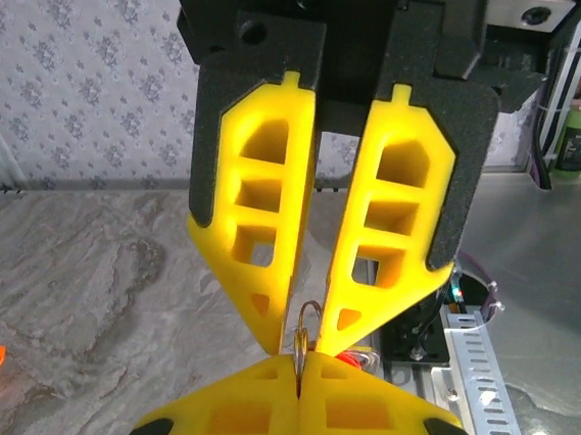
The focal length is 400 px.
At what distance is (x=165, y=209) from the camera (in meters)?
0.685

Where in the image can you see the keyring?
(307, 320)

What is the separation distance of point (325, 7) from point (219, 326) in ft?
1.427

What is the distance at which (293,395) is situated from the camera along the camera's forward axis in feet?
0.228

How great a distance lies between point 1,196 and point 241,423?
88.8 cm

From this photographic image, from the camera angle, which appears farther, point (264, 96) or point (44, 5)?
point (44, 5)

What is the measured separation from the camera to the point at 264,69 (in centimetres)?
9.0

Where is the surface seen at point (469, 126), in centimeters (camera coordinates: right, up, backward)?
(3.8, 2.0, -8.6)

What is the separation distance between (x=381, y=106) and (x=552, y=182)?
712mm

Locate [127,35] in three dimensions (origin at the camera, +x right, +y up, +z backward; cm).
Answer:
(-26.7, 29.8, -65.8)

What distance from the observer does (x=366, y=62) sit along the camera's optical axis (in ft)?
0.349

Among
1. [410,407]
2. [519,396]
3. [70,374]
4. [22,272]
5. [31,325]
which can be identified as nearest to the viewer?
[410,407]

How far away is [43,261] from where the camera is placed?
1.957 ft

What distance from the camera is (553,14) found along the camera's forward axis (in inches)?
3.72

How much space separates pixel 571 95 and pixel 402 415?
71.2 cm

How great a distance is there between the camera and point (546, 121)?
630 mm

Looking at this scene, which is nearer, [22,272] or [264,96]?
[264,96]

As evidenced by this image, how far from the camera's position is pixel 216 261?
9.5 centimetres
